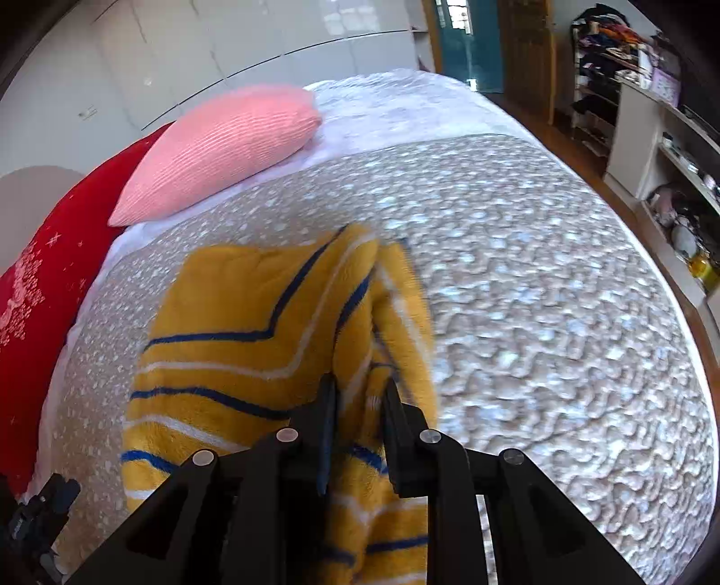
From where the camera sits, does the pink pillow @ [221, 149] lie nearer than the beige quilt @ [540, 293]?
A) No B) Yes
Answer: A
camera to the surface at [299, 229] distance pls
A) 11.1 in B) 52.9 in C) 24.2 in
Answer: A
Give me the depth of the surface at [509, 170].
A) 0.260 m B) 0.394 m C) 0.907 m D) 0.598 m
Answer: A
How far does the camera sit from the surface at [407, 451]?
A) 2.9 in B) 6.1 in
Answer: A
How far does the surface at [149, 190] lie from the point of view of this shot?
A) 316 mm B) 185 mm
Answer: A
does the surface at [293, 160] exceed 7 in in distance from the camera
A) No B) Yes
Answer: B
